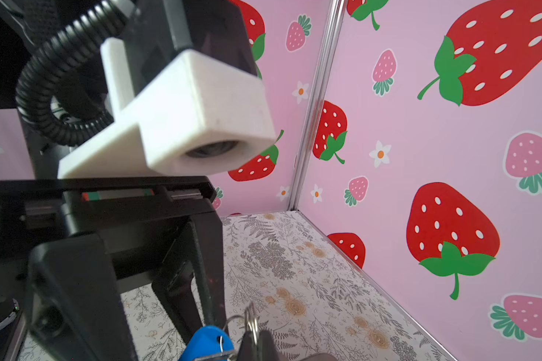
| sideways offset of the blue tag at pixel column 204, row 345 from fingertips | 23 mm to the left |
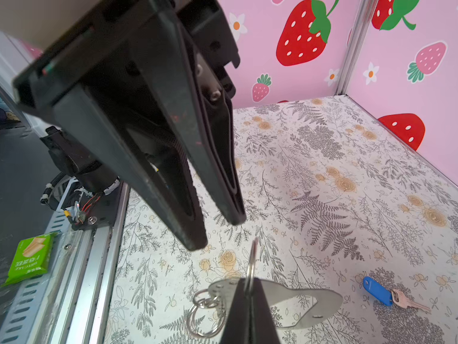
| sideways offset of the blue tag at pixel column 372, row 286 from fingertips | 189 mm to the right |
